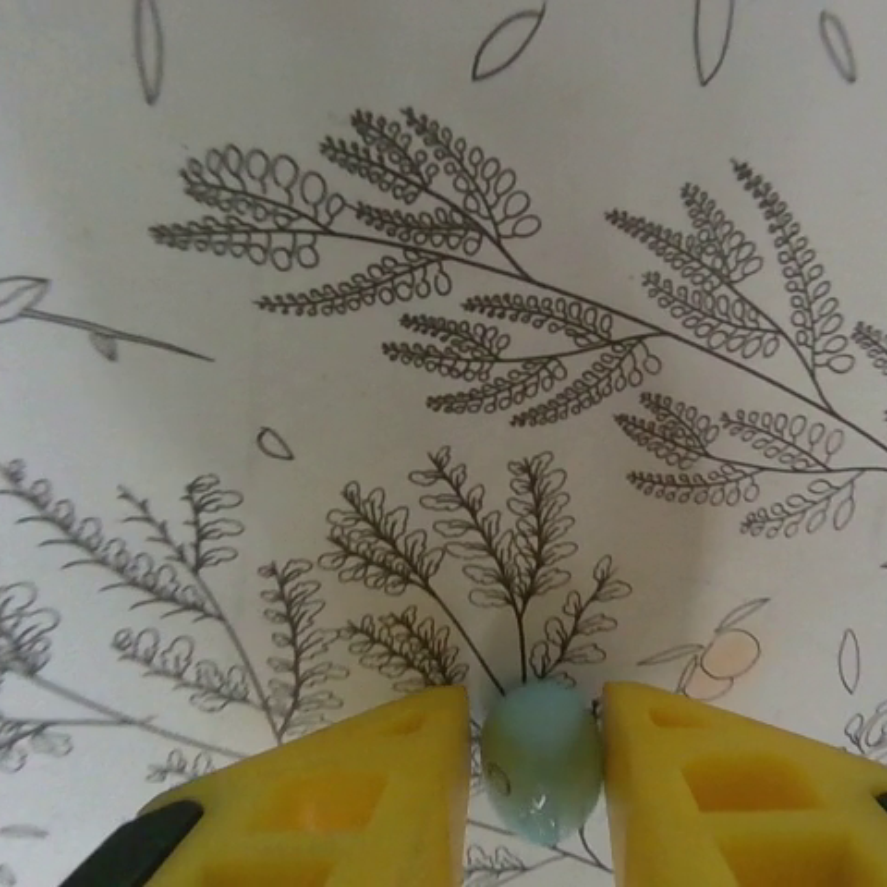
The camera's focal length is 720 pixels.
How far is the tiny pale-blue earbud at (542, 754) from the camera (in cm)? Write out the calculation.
True span ~ 2.1 cm
Opposite edges: (542, 680), (542, 843)
Apparent span = 843 - 680 = 163 px
Distance = focal length * true span / apparent span = 720 * 2.1 / 163 = 9.3 cm
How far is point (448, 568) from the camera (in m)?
0.085
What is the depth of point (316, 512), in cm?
7.7
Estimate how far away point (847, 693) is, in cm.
11.3
